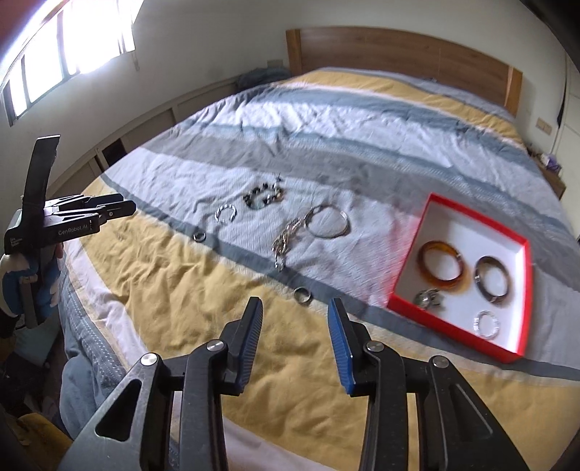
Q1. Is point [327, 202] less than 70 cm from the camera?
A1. yes

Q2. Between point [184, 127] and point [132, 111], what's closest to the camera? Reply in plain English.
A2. The closer one is point [184, 127].

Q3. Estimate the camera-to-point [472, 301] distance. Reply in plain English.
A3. Around 22.8 cm.

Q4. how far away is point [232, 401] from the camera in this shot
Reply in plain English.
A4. The camera is 19.0 cm from point [232, 401].

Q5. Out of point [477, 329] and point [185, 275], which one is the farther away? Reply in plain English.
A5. It's point [185, 275].

